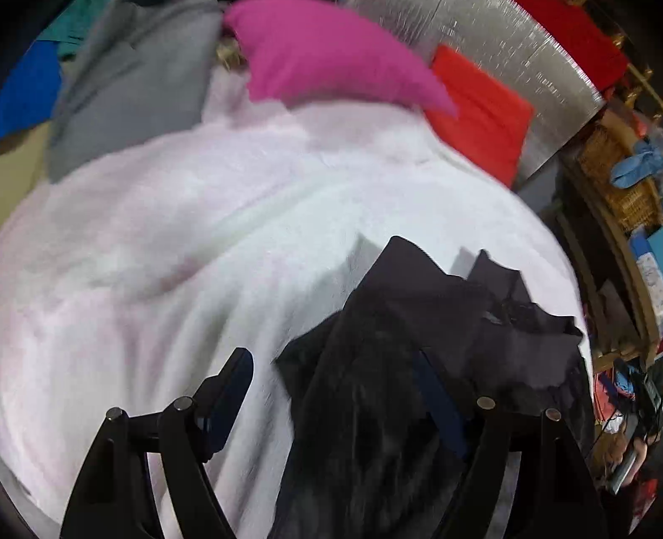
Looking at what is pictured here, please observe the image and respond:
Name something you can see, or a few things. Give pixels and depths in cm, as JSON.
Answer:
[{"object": "pale pink-white sheet", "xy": [198, 231], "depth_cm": 22.0}]

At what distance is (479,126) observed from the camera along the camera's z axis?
593 millimetres

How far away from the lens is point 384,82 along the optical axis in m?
0.316

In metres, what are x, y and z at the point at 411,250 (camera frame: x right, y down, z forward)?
(0.080, -0.019, 0.248)

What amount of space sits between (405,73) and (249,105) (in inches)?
10.39

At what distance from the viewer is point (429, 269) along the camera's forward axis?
0.240m

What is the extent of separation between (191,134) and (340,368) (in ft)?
1.186

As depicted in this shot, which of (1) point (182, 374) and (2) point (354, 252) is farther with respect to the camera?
(2) point (354, 252)

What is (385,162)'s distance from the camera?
39.8cm

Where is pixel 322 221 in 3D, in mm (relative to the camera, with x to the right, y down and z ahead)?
(-10, -52, 273)

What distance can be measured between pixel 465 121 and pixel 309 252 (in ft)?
2.226

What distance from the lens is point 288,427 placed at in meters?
0.160

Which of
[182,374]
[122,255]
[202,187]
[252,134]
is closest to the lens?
[182,374]

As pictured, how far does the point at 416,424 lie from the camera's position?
0.142 metres

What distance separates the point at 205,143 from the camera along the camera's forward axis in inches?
11.59

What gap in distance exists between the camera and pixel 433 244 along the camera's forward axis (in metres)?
0.324

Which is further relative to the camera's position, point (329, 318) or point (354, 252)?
point (354, 252)

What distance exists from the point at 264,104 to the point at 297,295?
346 millimetres
